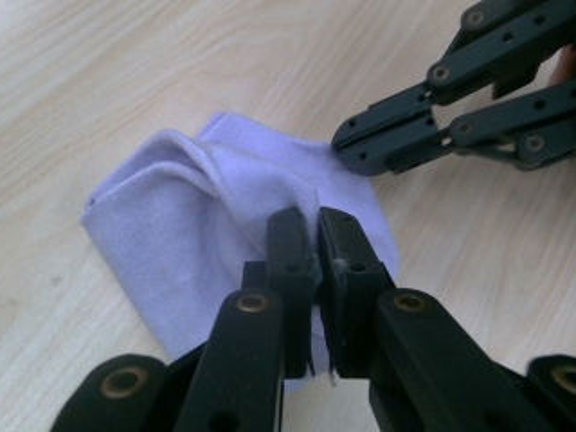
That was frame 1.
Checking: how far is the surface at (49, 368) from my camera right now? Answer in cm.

Around 13.1 centimeters.

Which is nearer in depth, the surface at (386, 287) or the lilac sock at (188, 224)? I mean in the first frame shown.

The surface at (386, 287).

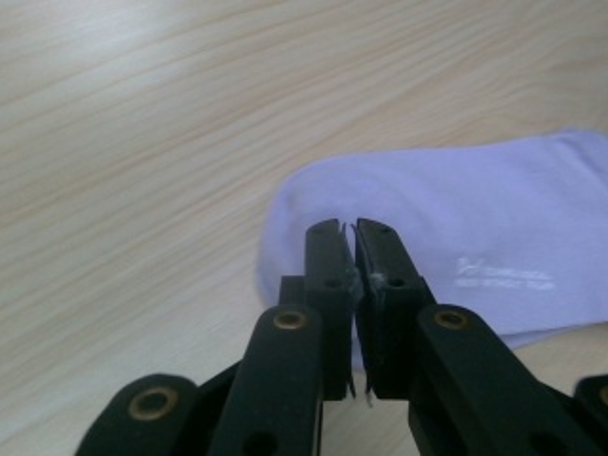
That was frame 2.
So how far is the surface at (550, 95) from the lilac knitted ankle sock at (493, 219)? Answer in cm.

Around 10.2 centimeters.

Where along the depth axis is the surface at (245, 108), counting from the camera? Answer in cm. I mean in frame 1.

Around 18.3 centimeters.

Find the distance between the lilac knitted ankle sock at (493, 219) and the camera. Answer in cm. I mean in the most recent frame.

Around 16.1 centimeters.

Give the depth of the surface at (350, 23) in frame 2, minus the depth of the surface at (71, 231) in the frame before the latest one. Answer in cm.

6.4 centimeters.

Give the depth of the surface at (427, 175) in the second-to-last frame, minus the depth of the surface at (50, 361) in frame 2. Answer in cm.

8.0 centimeters.

